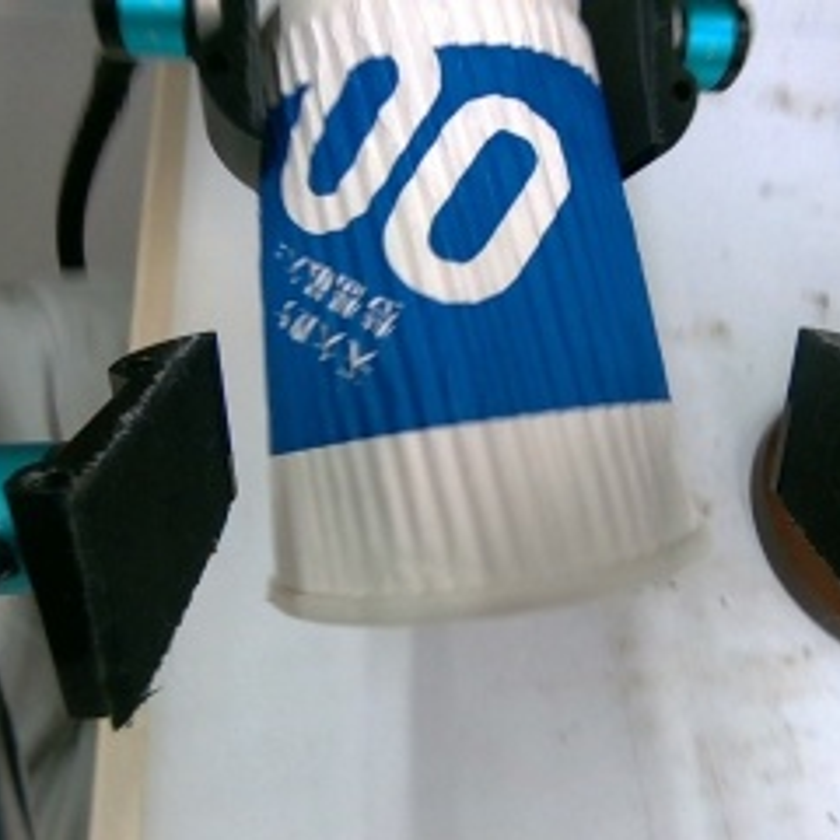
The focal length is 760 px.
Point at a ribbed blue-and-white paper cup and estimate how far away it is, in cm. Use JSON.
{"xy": [474, 428], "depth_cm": 9.8}
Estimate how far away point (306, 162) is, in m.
0.11
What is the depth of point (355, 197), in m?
0.10
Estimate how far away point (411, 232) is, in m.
0.10
